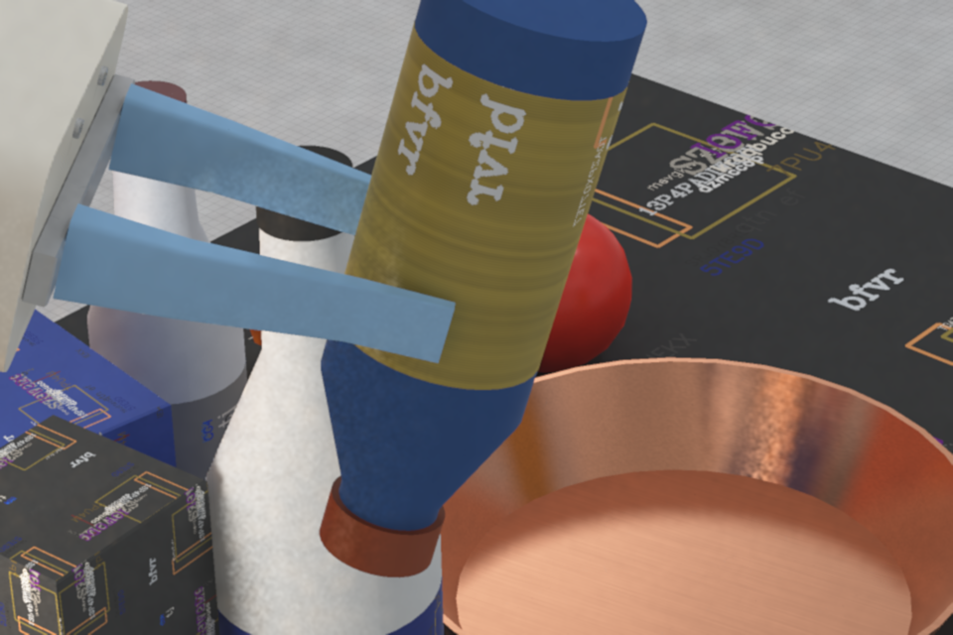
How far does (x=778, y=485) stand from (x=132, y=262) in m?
0.623

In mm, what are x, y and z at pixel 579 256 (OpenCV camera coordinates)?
(46, -28, 1278)

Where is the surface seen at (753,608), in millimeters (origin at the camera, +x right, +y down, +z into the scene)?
(113, 119, 1151)

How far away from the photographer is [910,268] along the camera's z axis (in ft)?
4.581

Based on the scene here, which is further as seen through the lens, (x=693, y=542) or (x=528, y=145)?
(x=693, y=542)

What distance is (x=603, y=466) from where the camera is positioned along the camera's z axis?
4.054 ft

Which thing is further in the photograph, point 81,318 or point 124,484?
point 81,318

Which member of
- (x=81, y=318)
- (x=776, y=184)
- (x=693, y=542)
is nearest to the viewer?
(x=693, y=542)

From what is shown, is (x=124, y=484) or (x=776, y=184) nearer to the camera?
(x=124, y=484)

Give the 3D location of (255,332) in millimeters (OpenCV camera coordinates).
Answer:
(-101, 7, 1294)

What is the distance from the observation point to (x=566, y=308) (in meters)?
1.274

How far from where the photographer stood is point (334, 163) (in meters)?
0.715

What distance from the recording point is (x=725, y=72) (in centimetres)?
297.3

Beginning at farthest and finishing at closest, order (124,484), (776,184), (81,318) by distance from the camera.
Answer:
(776,184) → (81,318) → (124,484)

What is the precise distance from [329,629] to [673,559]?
31.8 centimetres

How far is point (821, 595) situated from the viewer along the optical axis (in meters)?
1.158

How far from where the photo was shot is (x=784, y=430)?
1.228m

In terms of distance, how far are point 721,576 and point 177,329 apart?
0.257m

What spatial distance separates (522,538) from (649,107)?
42.1cm

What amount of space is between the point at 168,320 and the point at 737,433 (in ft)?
0.942

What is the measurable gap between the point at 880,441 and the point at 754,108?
1.722 meters

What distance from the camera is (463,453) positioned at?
2.262ft

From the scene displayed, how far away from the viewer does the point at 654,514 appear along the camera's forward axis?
1.210 meters
